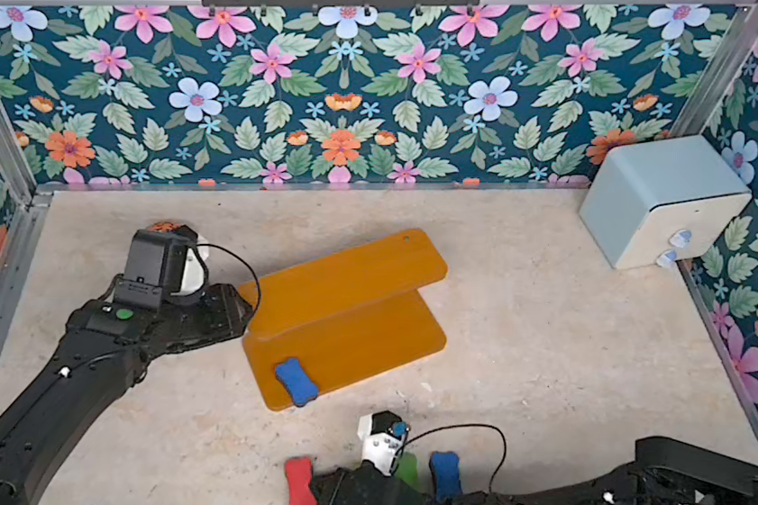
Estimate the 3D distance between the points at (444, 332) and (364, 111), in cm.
40.4
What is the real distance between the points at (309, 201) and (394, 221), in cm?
16.0
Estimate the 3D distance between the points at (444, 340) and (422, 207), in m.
0.291
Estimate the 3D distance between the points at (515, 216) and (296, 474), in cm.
62.1
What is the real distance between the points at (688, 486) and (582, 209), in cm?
73.5
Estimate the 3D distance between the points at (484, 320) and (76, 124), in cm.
77.5
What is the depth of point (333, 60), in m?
1.070
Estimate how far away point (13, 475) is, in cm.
45.5
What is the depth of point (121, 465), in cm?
90.7
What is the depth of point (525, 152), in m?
1.216
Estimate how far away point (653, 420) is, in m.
0.945
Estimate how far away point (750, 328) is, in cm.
101.3
